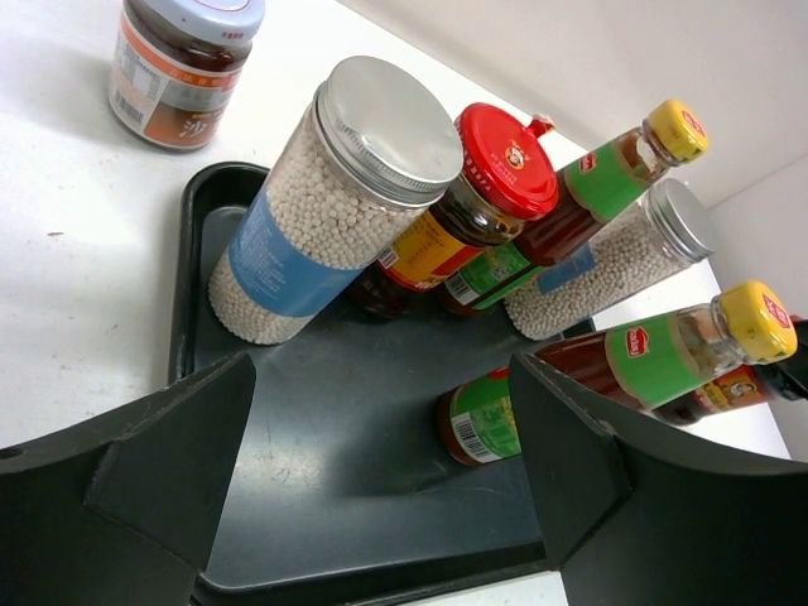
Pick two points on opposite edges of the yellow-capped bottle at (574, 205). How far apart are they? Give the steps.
Real size ≈ 18.7 cm
Edges: (444, 306), (694, 113)
Size in pixels = sqrt((694 - 444)^2 + (306 - 113)^2) = 316 px
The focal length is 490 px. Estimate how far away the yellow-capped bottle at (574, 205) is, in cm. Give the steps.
Depth = focal length * real size / size in pixels = 490 * 18.7 / 316 = 29.0 cm
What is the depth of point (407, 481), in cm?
28.8
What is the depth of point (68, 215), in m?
0.244
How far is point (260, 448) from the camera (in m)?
0.248
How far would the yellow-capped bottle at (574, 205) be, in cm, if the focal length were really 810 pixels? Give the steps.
Depth = focal length * real size / size in pixels = 810 * 18.7 / 316 = 47.9 cm
